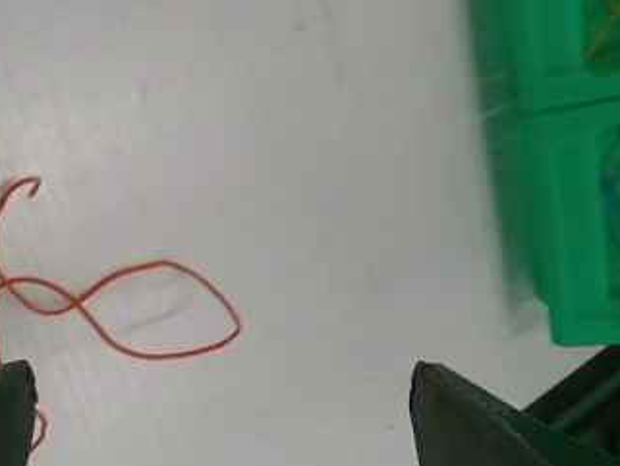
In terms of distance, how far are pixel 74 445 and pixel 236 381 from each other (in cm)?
7.3

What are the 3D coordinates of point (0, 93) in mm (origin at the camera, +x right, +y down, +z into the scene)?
(-103, -47, 247)

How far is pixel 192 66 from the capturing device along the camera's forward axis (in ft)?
0.955

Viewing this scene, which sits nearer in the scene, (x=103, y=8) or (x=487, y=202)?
(x=103, y=8)

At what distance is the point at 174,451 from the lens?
11.66 inches

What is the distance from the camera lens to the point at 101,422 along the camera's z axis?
0.904ft

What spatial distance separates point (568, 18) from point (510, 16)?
2.5 cm

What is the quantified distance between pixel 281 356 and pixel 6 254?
12.7cm

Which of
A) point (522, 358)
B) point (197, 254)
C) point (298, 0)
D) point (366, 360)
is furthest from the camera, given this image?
point (522, 358)

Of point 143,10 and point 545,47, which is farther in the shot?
point 545,47

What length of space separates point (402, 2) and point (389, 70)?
0.102 feet

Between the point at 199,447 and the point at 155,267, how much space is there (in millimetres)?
78

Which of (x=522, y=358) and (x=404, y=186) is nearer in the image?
(x=404, y=186)

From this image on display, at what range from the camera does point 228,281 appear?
0.307 meters

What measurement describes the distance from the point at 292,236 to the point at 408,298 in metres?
0.076

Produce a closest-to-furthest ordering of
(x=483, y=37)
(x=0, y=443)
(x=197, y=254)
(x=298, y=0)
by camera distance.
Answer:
(x=0, y=443)
(x=197, y=254)
(x=298, y=0)
(x=483, y=37)

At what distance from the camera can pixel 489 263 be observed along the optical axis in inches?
15.96

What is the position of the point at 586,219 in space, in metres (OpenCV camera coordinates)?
(0.131, -0.006, 0.380)

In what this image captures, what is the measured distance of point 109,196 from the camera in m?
0.273

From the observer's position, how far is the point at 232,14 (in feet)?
0.987

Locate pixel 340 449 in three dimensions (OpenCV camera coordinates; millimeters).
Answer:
(14, 101, 350)

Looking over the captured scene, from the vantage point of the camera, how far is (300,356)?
1.089ft

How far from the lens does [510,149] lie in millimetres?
408
